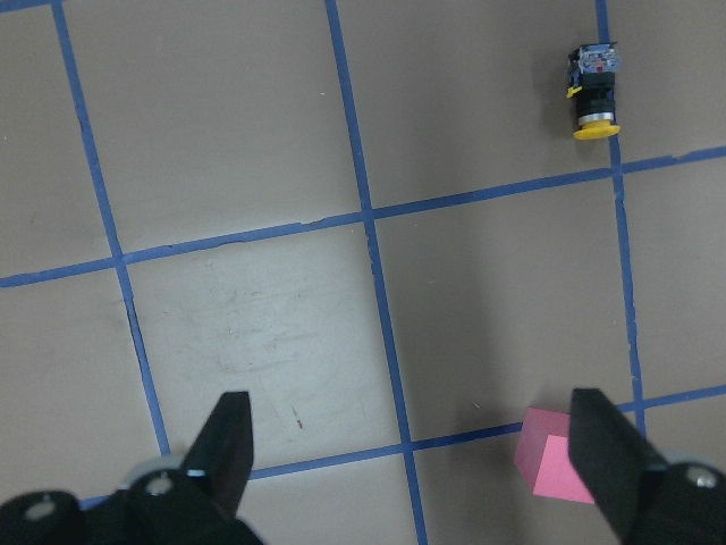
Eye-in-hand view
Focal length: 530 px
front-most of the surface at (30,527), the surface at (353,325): surface at (30,527)
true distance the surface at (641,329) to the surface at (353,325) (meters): 0.285
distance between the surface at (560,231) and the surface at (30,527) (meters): 0.489
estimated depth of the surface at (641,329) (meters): 0.525
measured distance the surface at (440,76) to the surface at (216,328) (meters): 0.316
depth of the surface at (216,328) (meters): 0.510
